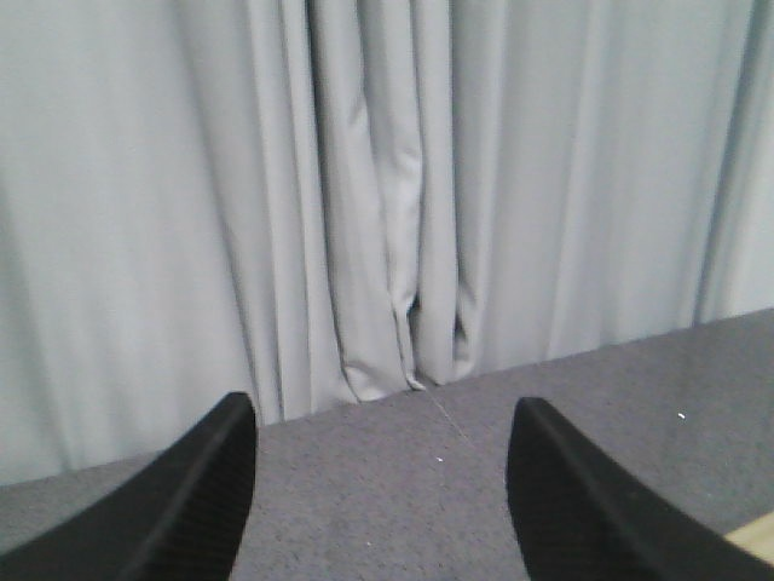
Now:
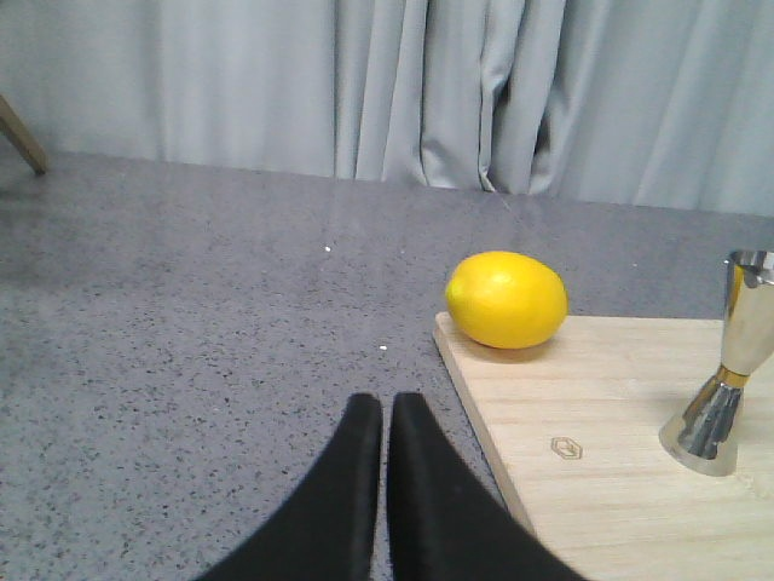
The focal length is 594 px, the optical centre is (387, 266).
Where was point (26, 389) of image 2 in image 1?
out of view
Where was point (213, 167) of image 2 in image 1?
[128, 461]
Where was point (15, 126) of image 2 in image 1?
out of view
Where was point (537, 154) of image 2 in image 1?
[455, 343]
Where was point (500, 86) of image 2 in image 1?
[411, 304]
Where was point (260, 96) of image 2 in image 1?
[168, 376]
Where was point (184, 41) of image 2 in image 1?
[71, 346]
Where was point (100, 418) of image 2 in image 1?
out of view
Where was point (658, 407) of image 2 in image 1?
out of view
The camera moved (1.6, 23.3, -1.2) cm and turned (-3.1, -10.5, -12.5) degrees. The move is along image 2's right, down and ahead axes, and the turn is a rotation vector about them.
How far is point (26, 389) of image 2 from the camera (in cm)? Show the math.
In image 1: out of view, so can't triangulate
Depth by eye ≈ 33.6 cm
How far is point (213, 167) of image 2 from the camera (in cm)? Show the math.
In image 1: (128, 461)
Lens distortion: small
Without the rotation = (128, 461) rotated by (3.1, 10.5, 12.5) degrees = (222, 371)
Disparity in y = 371 - 167 = 204 px
Pixels from centre = 371 - 266 = 105 px
Depth = (focal length * move down - pixels from centre * move ahead) / disparity = (594 * 23.3 - 105 * (-1.2)) / 204 = (13840.2 - (-126)) / 204 = 13966.2 / 204 = 68.5 cm
